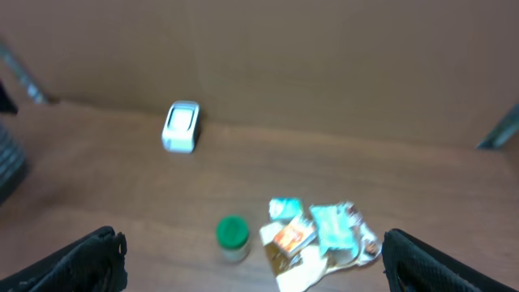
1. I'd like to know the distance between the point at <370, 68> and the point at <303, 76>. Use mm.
165 millimeters
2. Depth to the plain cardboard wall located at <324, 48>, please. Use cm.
62.8 centimeters
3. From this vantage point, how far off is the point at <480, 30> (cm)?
53.3 centimeters
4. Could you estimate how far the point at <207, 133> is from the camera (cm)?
84.5 centimeters
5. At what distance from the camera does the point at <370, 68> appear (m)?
0.641 meters
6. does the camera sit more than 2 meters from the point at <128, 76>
Nope
